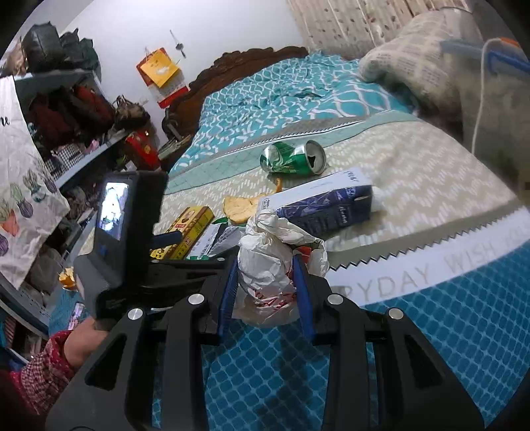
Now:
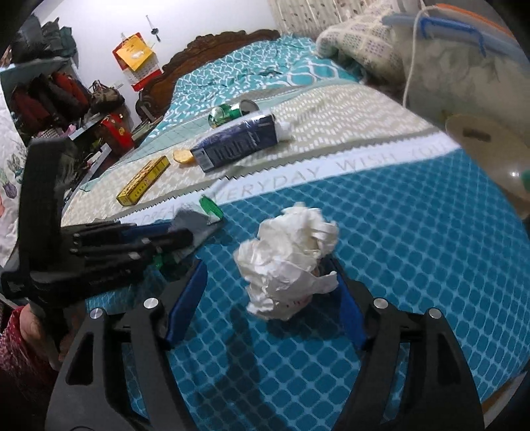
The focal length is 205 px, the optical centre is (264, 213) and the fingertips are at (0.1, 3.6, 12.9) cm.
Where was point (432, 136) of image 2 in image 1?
[517, 212]
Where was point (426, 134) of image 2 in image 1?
[513, 210]
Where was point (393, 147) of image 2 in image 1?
[490, 233]
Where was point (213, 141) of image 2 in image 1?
[289, 213]
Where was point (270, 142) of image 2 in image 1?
[362, 218]
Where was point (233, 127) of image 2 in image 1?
[319, 198]
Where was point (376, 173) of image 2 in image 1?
[482, 275]
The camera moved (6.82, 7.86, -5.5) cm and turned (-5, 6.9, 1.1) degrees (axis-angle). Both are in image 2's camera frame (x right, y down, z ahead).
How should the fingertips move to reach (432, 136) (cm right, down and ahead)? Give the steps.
In image 1: (517, 212)
Lens distortion: too large to triangulate
Estimated depth ≈ 17.3 cm
Right of the camera ≈ 20.4 cm
Down from the camera ≈ -9.4 cm
From the fingertips = (right, down, depth) - fingertips = (20.4, -9.4, 17.3) - (0.1, 3.6, 12.9) = (20.3, -13.0, 4.4) cm
If I closed now, would that point be between the fingertips? no
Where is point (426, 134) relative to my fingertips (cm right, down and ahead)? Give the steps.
In image 1: (513, 210)
Lens distortion: too large to triangulate
Estimated depth ≈ 18.0 cm
Right of the camera ≈ 20.1 cm
Down from the camera ≈ -9.7 cm
From the fingertips = (right, down, depth) - fingertips = (20.1, -9.7, 18.0) - (0.1, 3.6, 12.9) = (20.0, -13.3, 5.1) cm
If I closed now, would that point be between the fingertips? no
